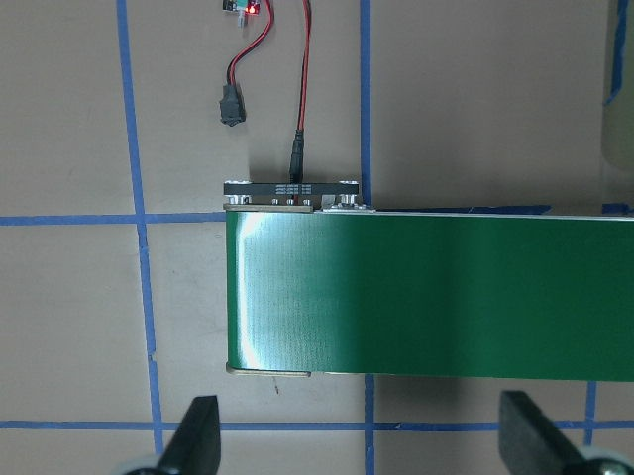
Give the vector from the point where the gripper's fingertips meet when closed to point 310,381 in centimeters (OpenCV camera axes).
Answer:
(-2.3, 10.0, 34.9)

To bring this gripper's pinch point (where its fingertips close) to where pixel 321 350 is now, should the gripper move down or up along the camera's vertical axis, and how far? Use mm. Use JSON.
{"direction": "down", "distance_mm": 46}

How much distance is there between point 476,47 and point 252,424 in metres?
0.464

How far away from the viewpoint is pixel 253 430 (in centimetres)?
52.2

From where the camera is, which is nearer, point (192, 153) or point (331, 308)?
point (331, 308)

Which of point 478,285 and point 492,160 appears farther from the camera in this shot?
point 492,160

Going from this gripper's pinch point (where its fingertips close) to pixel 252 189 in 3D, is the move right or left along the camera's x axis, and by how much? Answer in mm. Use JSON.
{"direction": "left", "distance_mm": 73}

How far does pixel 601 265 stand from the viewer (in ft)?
1.320

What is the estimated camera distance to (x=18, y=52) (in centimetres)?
46.7

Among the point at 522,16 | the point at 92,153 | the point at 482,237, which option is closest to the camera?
the point at 482,237

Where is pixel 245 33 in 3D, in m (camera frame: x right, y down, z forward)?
(-0.074, -0.204, 0.455)

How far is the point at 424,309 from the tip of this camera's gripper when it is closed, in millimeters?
267

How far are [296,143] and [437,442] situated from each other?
0.363m

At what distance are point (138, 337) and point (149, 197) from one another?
15.8cm

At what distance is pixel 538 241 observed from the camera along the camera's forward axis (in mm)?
402

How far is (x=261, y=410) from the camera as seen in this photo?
1.697 ft

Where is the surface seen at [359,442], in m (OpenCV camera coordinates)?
(0.044, 0.230, 0.518)

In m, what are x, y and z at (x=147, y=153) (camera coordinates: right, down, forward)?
(-0.180, -0.089, 0.478)

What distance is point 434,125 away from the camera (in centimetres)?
46.2

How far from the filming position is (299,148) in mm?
464

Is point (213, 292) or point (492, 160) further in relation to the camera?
point (213, 292)

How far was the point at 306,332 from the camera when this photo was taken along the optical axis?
42.3 cm

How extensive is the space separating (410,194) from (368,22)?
0.571 ft

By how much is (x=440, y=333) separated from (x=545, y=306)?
0.314 feet

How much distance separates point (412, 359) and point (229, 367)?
17.2 centimetres

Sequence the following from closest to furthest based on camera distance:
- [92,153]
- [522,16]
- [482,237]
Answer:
1. [482,237]
2. [522,16]
3. [92,153]

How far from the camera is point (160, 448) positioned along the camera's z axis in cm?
53.0
